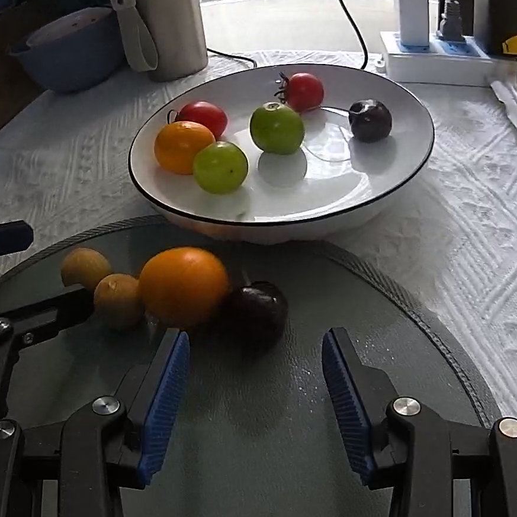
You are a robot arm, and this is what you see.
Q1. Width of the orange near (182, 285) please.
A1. Around 1.3 in

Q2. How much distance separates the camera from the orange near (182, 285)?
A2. Around 5.3 in

